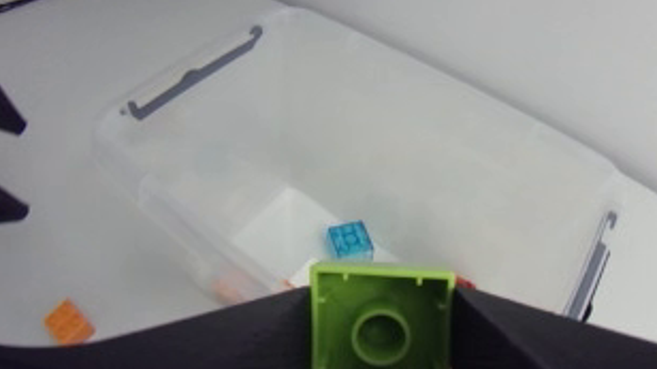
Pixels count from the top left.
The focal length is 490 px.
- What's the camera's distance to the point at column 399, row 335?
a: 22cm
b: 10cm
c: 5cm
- b
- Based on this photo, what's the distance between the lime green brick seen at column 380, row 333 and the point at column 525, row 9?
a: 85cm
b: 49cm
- b
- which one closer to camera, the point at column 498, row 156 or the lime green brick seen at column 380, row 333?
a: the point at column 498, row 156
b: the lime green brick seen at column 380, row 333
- b
